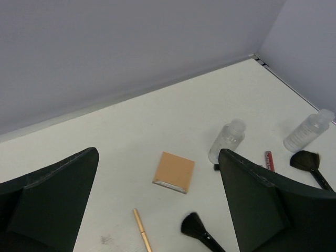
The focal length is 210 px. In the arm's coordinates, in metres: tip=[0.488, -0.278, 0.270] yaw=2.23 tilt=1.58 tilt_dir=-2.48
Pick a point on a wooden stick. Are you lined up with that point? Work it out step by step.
Wooden stick: at (143, 235)
Going straight down, the gripper lands at: (142, 232)
Gap right in the picture ≈ 0.002 m
Gap up in the picture ≈ -0.005 m
Picture right, in the arm's axes = (cos(yaw), sin(yaw)) = (cos(2.23), sin(2.23)) = (-0.612, 0.790)
Picture up, in the arm's axes = (-sin(yaw), cos(yaw)) = (-0.790, -0.612)
Move = gap right × picture right + gap up × picture up = 0.002 × (-0.612, 0.790) + (-0.005) × (-0.790, -0.612) = (0.003, 0.005) m
New position = tip + move = (0.488, -0.278) + (0.003, 0.005) = (0.491, -0.273) m
Distance to move = √(0.003² + 0.005²) = 0.006 m
Lined up (within 0.02 m)? 0.006 < 0.02, so yes
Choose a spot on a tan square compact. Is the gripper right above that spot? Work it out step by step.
Tan square compact: at (174, 172)
Going straight down, the gripper lands at: (142, 232)
Gap right in the picture ≈ 0.051 m
Gap up in the picture ≈ 0.106 m
Picture right, in the arm's axes = (cos(yaw), sin(yaw)) = (cos(2.23), sin(2.23)) = (-0.612, 0.790)
Picture up, in the arm's axes = (-sin(yaw), cos(yaw)) = (-0.790, -0.612)
Move = gap right × picture right + gap up × picture up = 0.051 × (-0.612, 0.790) + 0.106 × (-0.790, -0.612) = (-0.115, -0.025) m
New position = tip + move = (0.488, -0.278) + (-0.115, -0.025) = (0.373, -0.303) m
Distance to move = √((-0.115)² + (-0.025)²) = 0.118 m
Lined up (within 0.02 m)? 0.118 ≥ 0.02, so no
